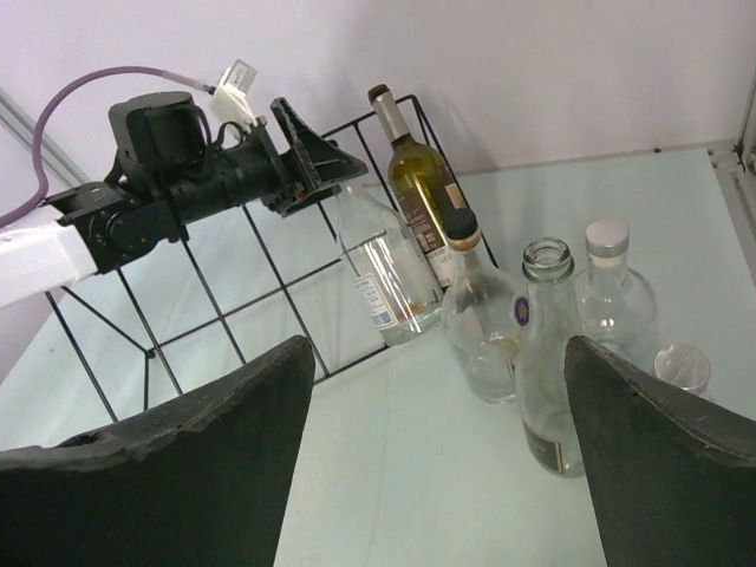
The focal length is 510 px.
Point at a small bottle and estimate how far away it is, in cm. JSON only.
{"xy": [398, 288], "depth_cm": 59.4}
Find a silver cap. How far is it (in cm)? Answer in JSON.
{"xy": [606, 235], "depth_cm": 39.4}
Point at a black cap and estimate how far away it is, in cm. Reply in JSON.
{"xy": [457, 219], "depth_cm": 41.3}
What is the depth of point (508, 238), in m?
0.741
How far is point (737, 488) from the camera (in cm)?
6.1
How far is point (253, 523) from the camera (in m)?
0.104
